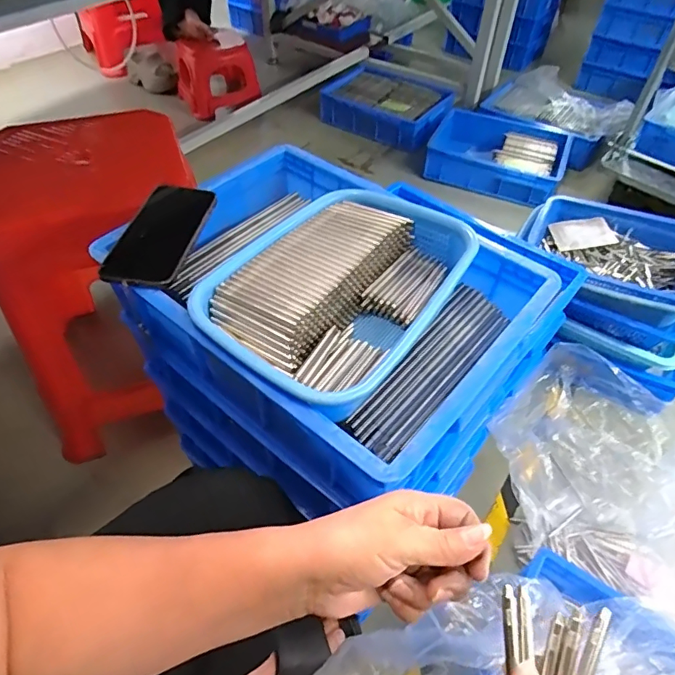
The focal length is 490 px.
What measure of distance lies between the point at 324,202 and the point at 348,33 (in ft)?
5.784

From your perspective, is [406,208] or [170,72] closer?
[406,208]

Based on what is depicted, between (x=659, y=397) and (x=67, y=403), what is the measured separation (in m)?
1.083

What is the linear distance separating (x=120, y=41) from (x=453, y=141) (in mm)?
1391

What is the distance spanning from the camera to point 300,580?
292 mm

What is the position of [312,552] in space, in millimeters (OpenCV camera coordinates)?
(-15, 129, 294)

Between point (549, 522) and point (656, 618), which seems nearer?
point (656, 618)

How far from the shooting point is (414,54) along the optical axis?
6.800 feet

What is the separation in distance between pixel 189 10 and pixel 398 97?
794 mm

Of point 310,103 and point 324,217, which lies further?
point 310,103

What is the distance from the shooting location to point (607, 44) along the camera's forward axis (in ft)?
6.261

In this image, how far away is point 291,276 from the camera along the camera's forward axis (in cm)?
50.5

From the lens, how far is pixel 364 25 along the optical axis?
2.049 m

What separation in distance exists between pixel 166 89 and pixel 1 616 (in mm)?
2013

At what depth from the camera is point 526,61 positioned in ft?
7.238

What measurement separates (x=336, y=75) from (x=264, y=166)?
55.77 inches

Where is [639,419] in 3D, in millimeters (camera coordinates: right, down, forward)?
(577, 156, 935)

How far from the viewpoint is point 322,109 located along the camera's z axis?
1.825 metres

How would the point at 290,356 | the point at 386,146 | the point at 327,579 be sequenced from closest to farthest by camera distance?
the point at 327,579, the point at 290,356, the point at 386,146

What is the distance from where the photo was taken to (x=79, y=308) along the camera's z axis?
1035 millimetres

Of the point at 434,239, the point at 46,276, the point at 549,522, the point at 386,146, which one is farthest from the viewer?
the point at 386,146

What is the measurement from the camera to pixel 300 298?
0.481 metres

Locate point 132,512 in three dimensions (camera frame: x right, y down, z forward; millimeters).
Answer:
(-167, 143, 400)
